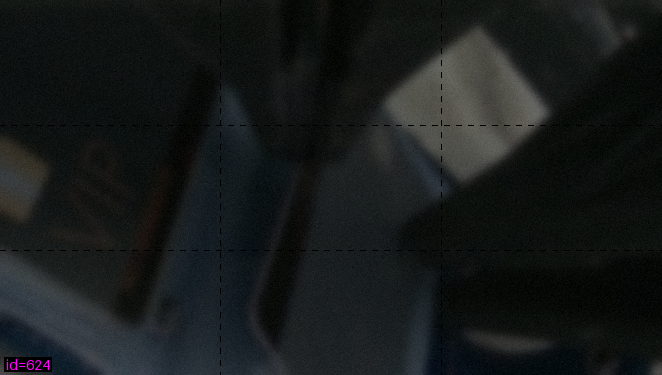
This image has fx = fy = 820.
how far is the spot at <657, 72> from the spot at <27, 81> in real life about 12.7 cm
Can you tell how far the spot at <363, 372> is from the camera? about 15.6 cm
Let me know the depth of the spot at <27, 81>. about 11.9 cm
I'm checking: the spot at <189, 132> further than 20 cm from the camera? no
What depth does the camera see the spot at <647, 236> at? about 14.8 cm
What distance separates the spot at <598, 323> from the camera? about 16.6 cm
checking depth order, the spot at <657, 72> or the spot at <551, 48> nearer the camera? the spot at <657, 72>
